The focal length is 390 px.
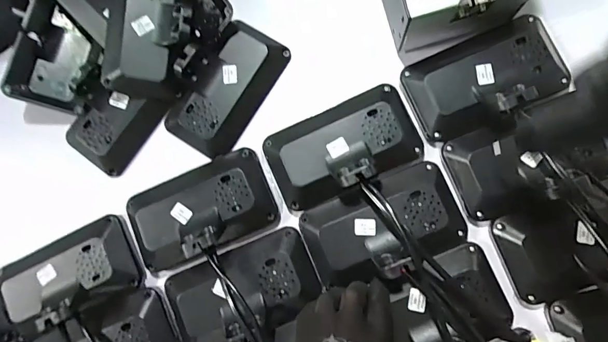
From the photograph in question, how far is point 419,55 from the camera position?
438 mm

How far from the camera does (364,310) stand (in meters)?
0.348

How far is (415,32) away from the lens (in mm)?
440

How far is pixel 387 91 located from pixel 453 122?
0.251 feet

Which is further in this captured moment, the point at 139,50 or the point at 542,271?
the point at 139,50

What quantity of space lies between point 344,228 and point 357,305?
0.264 feet

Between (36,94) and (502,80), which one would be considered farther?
(36,94)

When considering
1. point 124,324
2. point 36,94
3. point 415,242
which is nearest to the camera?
point 415,242

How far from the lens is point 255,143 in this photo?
45.9 cm

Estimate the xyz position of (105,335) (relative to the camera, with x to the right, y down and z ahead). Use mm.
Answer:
(-210, 174, 409)

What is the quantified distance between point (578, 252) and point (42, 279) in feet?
1.822

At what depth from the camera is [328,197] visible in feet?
1.370

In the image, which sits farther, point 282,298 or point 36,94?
point 36,94

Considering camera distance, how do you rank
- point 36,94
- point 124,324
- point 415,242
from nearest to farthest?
point 415,242
point 124,324
point 36,94

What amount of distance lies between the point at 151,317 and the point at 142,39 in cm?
30.5

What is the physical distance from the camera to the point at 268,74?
451 millimetres

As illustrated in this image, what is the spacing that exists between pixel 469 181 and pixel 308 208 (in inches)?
6.65

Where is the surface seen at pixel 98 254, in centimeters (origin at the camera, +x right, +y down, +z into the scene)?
(-22.4, 9.1, 42.3)

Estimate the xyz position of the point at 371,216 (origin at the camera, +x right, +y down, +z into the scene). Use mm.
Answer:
(70, 47, 397)

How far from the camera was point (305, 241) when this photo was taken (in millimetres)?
416

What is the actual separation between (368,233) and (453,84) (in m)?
0.180

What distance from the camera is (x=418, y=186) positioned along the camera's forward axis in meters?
0.399

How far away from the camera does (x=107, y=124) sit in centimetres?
45.1
